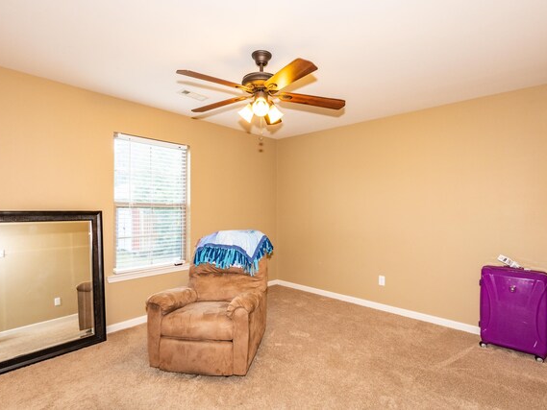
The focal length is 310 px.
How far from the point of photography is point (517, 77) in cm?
279

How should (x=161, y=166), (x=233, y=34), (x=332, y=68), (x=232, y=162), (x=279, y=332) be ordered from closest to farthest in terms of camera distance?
(x=233, y=34) < (x=332, y=68) < (x=279, y=332) < (x=161, y=166) < (x=232, y=162)

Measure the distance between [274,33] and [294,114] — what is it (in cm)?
187

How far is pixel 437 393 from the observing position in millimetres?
2250

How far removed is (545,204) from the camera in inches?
115

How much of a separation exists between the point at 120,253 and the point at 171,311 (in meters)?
1.31

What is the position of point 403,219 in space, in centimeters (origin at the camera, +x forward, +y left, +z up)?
(390, -166, -18)

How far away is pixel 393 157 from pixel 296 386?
2.94 meters

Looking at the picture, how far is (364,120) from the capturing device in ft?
13.9

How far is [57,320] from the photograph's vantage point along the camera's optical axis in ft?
9.64

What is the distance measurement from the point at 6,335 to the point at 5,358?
0.19 m

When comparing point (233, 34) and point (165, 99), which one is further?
point (165, 99)

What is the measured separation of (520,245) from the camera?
305 centimetres

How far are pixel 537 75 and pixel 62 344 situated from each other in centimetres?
500

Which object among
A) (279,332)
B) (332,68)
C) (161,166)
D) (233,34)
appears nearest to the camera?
(233,34)

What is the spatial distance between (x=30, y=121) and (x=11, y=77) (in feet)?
1.28

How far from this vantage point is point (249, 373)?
2.50 m

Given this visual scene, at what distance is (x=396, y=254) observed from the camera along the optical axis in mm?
3953

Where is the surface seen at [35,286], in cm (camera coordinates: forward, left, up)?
(285, 218, -75)

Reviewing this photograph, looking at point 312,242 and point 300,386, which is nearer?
point 300,386

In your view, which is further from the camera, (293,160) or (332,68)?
(293,160)

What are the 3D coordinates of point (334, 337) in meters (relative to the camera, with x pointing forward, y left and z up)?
(3.20, -0.63, -1.38)

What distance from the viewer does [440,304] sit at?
356cm
